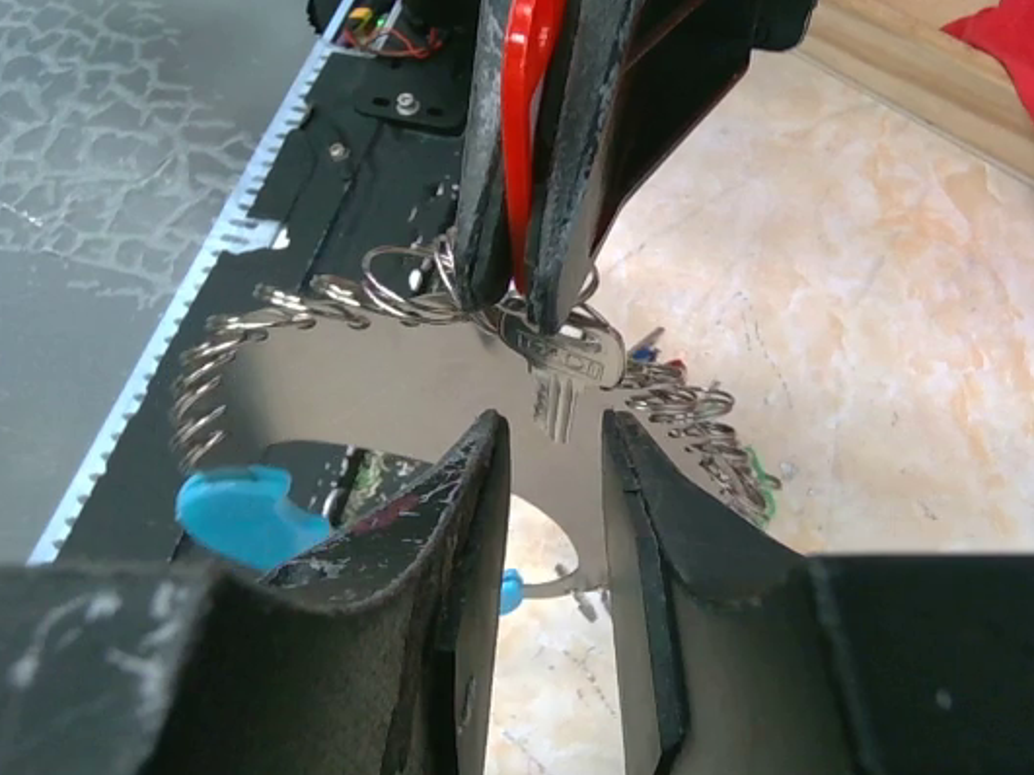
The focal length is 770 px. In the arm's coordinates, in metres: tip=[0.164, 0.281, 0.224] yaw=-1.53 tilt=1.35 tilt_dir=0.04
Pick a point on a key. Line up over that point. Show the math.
Key: at (585, 357)
Going straight down, the gripper lands at: (558, 429)
Error right in the picture ≈ 0.006 m
Error up in the picture ≈ 0.016 m
Picture right, in the arm's axes = (cos(yaw), sin(yaw)) = (cos(-1.53), sin(-1.53)) = (0.041, -0.999)
Picture up, in the arm's axes = (-sin(yaw), cos(yaw)) = (0.999, 0.041)
Move = error right × picture right + error up × picture up = 0.006 × (0.041, -0.999) + 0.016 × (0.999, 0.041) = (0.016, -0.005) m
New position = tip + move = (0.164, 0.281) + (0.016, -0.005) = (0.180, 0.276) m
Distance to move = √(0.016² + (-0.005)²) = 0.017 m
Lined up already (within 0.02 m)? 0.017 < 0.02, so yes
